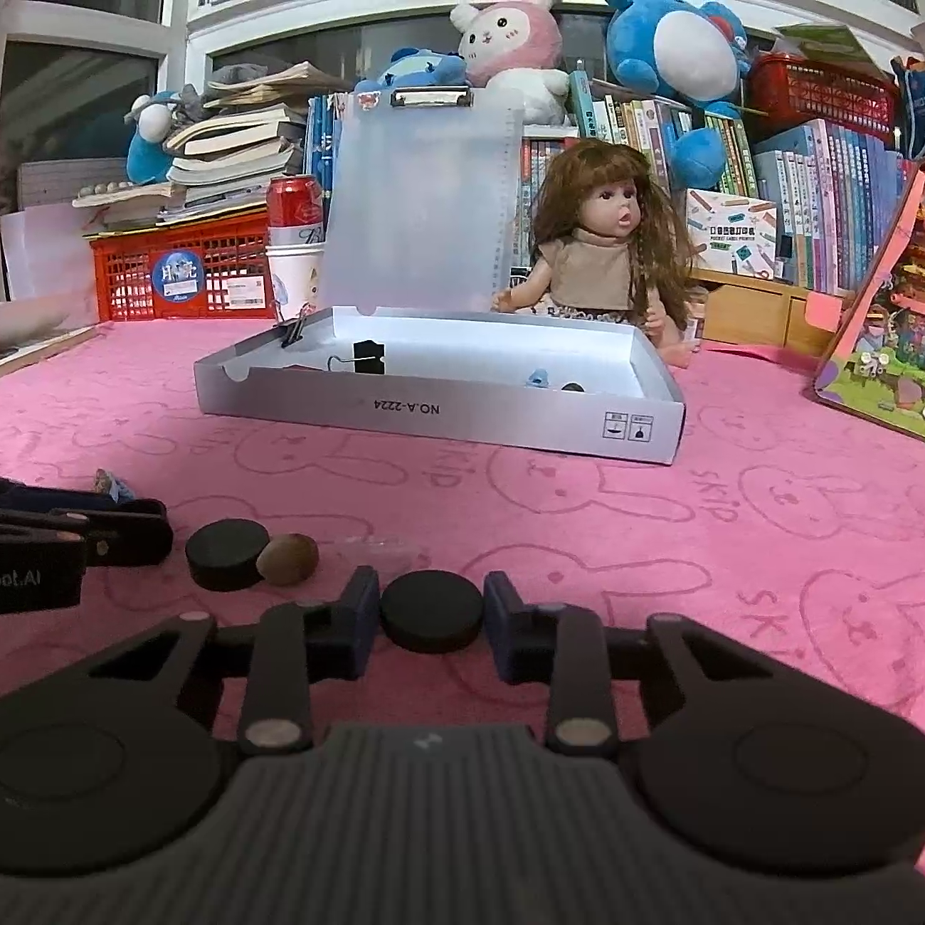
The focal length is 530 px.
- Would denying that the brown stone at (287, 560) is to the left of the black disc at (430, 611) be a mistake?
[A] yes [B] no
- [A]
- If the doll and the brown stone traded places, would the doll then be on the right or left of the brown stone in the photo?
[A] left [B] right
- [A]
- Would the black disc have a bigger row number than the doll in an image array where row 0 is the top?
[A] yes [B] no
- [A]
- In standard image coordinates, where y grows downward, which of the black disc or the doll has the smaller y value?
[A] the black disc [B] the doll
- [B]
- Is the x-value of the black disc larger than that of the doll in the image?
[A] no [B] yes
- [A]
